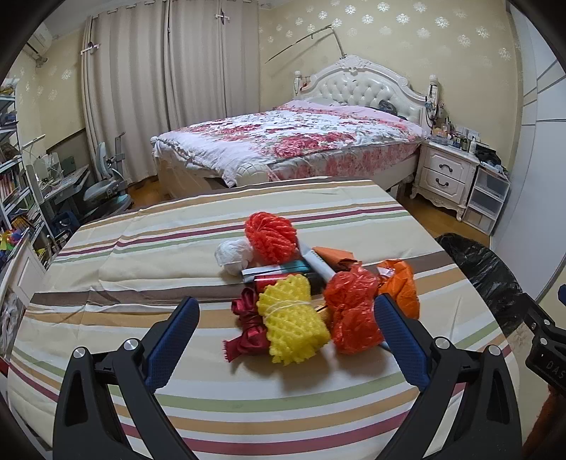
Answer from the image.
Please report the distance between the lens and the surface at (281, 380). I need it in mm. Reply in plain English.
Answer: From the viewpoint of this photo, the surface at (281, 380) is 159mm away.
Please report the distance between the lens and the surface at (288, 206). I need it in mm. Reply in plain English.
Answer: Looking through the camera, the surface at (288, 206) is about 387mm away.
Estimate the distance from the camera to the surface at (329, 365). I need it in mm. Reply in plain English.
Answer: From the viewpoint of this photo, the surface at (329, 365) is 168mm away.
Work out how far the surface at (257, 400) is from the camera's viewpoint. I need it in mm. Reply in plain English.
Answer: The distance from the camera to the surface at (257, 400) comes out to 144mm.
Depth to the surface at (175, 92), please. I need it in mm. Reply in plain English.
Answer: The estimated depth of the surface at (175, 92) from the camera is 1981mm.
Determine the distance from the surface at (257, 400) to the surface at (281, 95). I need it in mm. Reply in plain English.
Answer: The actual distance between the surface at (257, 400) and the surface at (281, 95) is close to 3541mm.
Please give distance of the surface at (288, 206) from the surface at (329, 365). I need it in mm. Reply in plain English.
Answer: The distance separating the surface at (288, 206) and the surface at (329, 365) is roughly 280mm.
